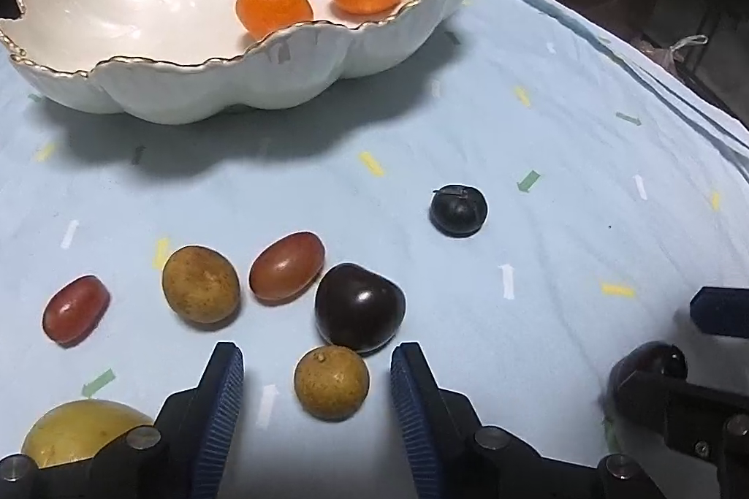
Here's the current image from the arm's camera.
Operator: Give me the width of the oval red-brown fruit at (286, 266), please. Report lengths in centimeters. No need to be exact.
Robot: Best guess: 2 cm.
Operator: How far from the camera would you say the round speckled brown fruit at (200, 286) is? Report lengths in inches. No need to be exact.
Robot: It's about 6 in away.
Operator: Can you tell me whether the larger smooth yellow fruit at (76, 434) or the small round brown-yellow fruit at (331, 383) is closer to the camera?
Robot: That would be the larger smooth yellow fruit.
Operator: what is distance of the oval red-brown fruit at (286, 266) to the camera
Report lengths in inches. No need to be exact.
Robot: I'd say 6 in.
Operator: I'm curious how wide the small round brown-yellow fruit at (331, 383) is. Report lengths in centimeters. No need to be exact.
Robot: About 2 cm, judging by the image.
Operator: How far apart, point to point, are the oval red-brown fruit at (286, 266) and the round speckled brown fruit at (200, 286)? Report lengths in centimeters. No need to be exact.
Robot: Straight line: 3 cm.
